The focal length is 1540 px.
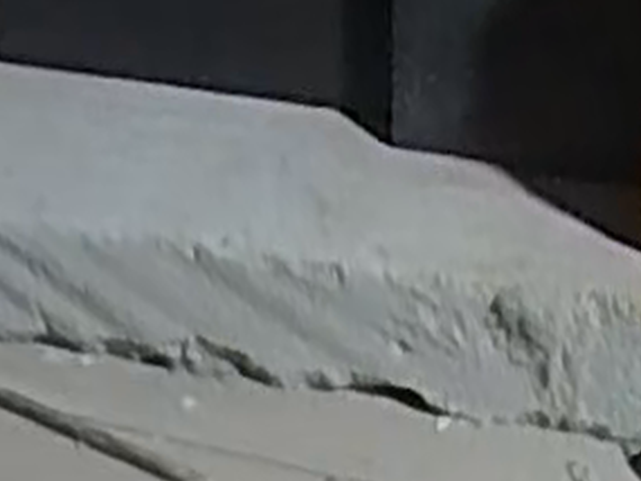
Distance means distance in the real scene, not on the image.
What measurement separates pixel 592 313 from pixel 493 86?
109mm

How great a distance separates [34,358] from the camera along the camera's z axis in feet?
2.256

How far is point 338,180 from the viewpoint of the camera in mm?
638

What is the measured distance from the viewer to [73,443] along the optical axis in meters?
0.640

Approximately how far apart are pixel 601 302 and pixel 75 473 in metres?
0.229

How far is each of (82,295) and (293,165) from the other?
10.2cm

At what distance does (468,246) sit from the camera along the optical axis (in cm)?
59.0

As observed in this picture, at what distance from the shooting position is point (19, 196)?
63.2cm

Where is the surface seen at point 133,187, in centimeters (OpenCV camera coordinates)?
(-7.6, -2.1, 64.8)

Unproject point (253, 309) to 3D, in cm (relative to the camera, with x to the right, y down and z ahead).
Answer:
(-2.6, 2.7, 62.2)

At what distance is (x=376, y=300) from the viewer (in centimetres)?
59.3

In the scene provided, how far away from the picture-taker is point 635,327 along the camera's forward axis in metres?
0.554

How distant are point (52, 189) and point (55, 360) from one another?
0.085 m

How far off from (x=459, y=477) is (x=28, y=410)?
0.602 ft

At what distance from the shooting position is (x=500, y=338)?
1.913 feet

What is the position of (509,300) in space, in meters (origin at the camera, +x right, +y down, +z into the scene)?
(0.070, 0.022, 0.569)

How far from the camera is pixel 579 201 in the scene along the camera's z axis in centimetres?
61.6

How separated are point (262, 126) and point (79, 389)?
0.443 ft
